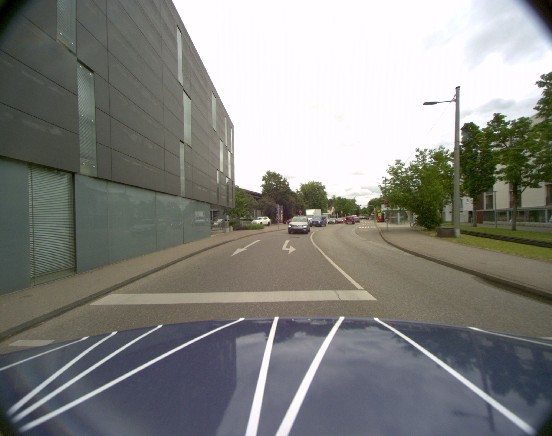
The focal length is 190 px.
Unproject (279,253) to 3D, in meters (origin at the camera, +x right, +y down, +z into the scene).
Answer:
(0.09, 1.55, 9.15)

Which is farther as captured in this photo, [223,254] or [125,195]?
[223,254]

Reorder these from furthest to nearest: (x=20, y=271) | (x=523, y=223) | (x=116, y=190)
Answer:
(x=523, y=223), (x=116, y=190), (x=20, y=271)

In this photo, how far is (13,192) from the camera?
4.15 metres

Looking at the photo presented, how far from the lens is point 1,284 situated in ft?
12.9

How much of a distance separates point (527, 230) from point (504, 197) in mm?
15644

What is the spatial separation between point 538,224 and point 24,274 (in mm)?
38706

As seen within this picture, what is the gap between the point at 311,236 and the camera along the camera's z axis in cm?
1629

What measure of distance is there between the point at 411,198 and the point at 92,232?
64.3 ft

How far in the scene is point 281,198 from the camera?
45818mm

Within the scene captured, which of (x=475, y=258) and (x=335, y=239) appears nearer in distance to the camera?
(x=475, y=258)

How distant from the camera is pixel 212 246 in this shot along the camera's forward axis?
10996 mm

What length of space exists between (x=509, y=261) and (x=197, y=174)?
1543 cm

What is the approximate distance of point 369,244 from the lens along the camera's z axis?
12072mm

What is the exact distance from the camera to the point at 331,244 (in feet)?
38.2

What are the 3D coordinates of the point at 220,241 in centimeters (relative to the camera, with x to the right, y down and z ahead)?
(-375, 145, 1289)

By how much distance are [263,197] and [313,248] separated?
38.0 meters

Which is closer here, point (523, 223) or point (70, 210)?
point (70, 210)

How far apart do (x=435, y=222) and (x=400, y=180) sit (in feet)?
15.4

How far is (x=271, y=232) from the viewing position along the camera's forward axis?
66.7 ft

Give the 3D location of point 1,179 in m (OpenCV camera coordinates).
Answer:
(-5.68, -0.83, 4.00)

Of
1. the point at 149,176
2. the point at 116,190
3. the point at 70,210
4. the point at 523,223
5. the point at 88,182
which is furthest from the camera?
the point at 523,223

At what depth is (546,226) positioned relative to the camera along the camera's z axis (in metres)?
20.6
